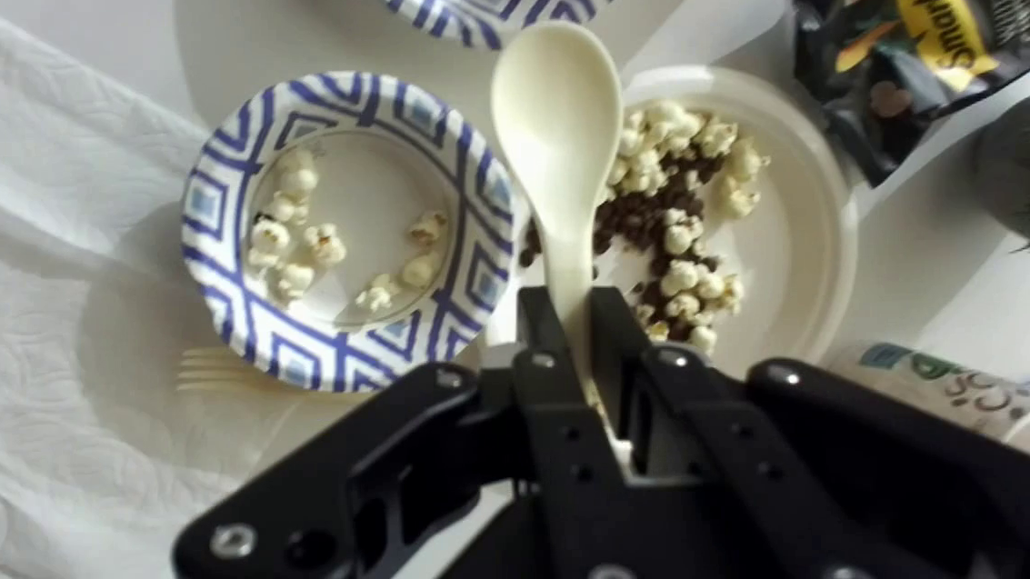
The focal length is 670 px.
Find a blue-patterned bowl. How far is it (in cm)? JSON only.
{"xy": [405, 162], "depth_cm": 32.8}
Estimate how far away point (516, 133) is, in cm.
18.1
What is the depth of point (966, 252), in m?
0.414
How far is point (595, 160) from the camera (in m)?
0.179
